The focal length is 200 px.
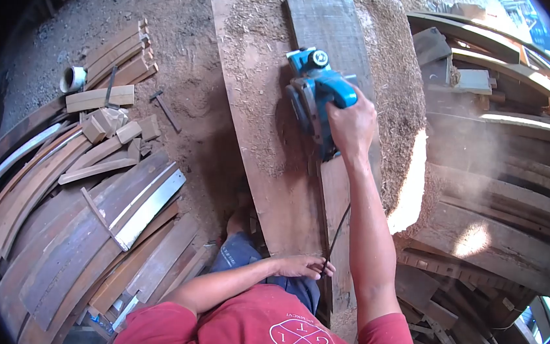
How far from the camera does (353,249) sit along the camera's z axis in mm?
332

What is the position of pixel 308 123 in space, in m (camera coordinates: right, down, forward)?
(0.068, -0.102, 0.406)

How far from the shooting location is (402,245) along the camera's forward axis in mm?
1064

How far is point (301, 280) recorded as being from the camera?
2.024 ft

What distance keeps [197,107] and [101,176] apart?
2.170 ft

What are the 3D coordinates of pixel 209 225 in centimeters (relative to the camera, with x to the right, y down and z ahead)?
(-43.3, 34.2, 124.2)

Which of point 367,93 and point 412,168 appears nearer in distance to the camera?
point 367,93

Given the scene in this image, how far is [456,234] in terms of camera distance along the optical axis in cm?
72.0

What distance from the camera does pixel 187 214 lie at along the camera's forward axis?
118.4 centimetres

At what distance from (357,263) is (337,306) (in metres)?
0.547

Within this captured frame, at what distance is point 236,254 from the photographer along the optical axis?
1.937ft

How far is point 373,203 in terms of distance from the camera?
308mm

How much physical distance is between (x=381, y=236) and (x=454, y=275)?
1184 millimetres

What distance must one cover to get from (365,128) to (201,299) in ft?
1.497

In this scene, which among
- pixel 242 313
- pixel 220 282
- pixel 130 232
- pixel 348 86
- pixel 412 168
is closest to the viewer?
pixel 242 313

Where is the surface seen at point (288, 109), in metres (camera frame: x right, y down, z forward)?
(0.031, -0.155, 0.486)

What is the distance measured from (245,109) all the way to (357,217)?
34.5 cm

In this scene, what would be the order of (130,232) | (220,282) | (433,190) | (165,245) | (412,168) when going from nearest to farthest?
(220,282), (412,168), (130,232), (433,190), (165,245)

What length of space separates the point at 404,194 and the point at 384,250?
410mm

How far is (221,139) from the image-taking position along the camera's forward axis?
1.192m

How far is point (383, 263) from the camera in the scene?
290 millimetres

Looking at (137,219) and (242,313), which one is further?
(137,219)

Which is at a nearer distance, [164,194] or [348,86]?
[348,86]
